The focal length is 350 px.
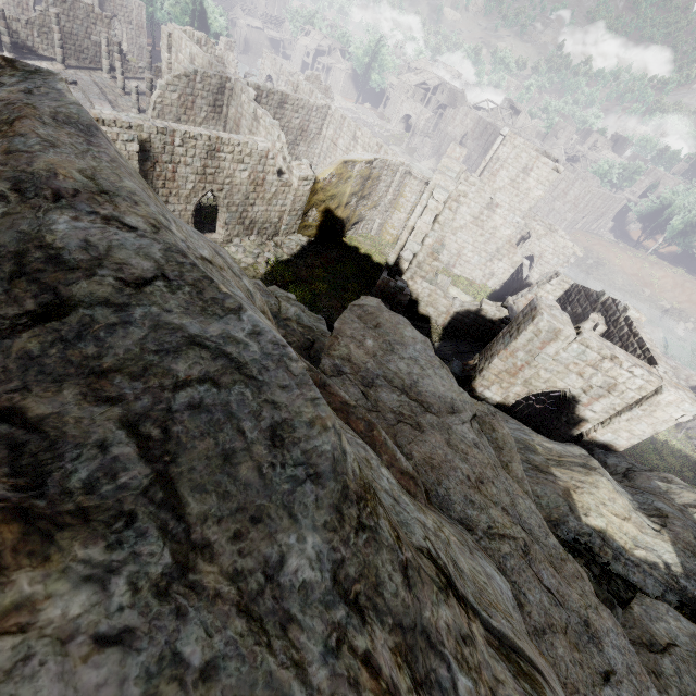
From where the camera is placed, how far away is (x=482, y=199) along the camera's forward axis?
26672 mm

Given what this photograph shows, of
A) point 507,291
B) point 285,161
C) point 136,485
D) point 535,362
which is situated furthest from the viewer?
point 507,291

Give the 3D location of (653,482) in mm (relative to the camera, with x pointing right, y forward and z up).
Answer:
(8088, 9227, -3561)

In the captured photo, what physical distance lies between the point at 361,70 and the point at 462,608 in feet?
328

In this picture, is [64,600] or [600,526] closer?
[64,600]

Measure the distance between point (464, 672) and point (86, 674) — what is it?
1.20 meters

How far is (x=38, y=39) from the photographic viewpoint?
3061 centimetres

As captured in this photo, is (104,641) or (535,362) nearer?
(104,641)

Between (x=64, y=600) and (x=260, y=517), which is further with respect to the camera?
(x=260, y=517)

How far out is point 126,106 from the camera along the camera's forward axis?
3078 centimetres

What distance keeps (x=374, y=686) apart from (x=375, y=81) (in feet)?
326

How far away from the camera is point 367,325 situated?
5.48m

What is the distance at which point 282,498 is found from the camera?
1163 millimetres

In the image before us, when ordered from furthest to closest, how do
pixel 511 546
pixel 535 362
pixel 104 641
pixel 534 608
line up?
1. pixel 535 362
2. pixel 511 546
3. pixel 534 608
4. pixel 104 641

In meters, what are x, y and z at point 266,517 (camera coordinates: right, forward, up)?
(-0.26, 1.11, -0.54)

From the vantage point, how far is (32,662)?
0.67 metres

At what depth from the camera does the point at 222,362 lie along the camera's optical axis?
1.35 meters

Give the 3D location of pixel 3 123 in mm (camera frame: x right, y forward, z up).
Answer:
(-1761, 1780, 1149)

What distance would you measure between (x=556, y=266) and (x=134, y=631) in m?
38.3

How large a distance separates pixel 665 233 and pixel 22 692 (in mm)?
77145

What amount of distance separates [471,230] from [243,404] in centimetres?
3039

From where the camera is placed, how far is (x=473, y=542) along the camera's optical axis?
10.1ft

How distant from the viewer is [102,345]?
125 centimetres
